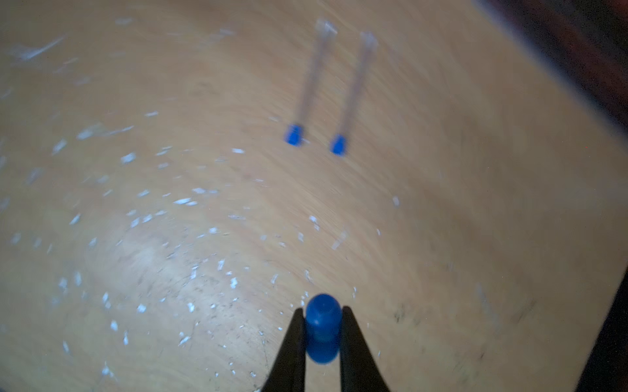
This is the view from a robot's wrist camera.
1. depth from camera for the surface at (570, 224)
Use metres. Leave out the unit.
0.326
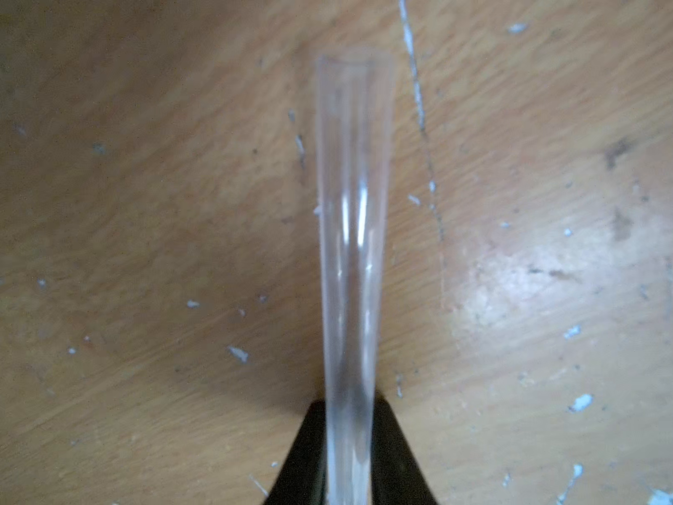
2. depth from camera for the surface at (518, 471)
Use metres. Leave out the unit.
0.096
